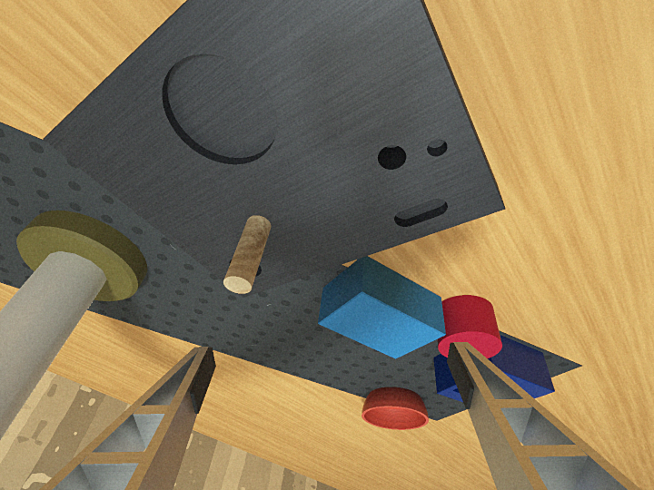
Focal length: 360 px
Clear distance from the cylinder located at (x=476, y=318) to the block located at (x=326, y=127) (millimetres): 94
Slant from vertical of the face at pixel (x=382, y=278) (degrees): 0
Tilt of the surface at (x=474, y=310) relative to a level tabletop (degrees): 90
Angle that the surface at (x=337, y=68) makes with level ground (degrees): 0
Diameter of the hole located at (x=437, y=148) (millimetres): 9
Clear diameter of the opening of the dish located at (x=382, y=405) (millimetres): 72
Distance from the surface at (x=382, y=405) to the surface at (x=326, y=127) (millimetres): 339
